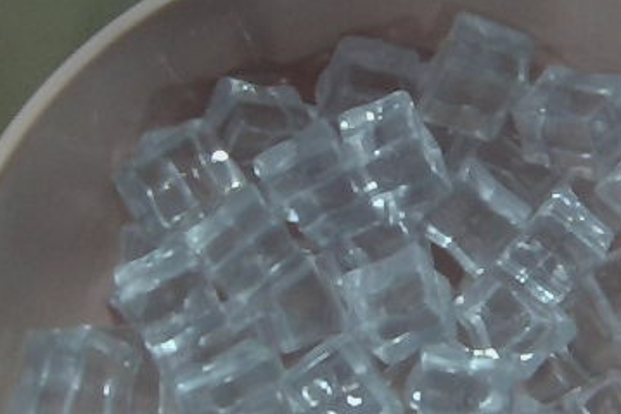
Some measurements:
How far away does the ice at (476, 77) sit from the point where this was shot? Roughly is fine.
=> About 8 in.
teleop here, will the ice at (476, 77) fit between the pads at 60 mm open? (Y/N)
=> Y.
